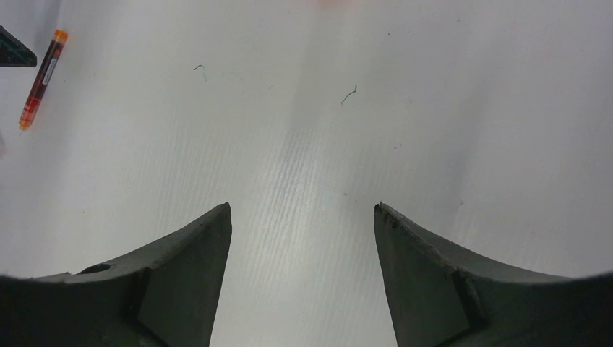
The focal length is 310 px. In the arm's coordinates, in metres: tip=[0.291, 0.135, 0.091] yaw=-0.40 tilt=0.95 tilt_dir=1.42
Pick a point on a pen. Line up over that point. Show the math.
Pen: at (48, 65)
Going straight down, the gripper lands at: (340, 200)
Offset right in the picture ≈ -0.316 m
Offset up in the picture ≈ 0.137 m
Picture right, in the arm's axes = (cos(yaw), sin(yaw)) = (cos(-0.40), sin(-0.40)) = (0.921, -0.389)
Picture up, in the arm's axes = (-sin(yaw), cos(yaw)) = (0.389, 0.921)
Move = offset right × picture right + offset up × picture up = -0.316 × (0.921, -0.389) + 0.137 × (0.389, 0.921) = (-0.238, 0.249) m
Goal = tip + move = (0.291, 0.135) + (-0.238, 0.249) = (0.053, 0.384) m
Length of the move = √((-0.238)² + 0.249²) = 0.344 m
Already lined up (within 0.02 m)? 0.344 ≥ 0.02, so no
